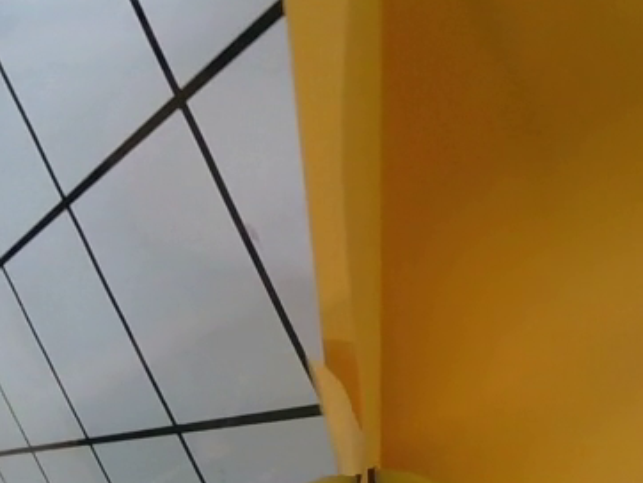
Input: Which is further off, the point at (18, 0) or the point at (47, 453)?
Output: The point at (47, 453)
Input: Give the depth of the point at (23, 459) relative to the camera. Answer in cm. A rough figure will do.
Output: 45 cm
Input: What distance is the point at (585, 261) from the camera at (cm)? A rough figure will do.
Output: 13 cm
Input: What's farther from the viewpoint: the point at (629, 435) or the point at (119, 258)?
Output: The point at (119, 258)
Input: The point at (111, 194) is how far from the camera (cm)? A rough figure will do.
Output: 25 cm
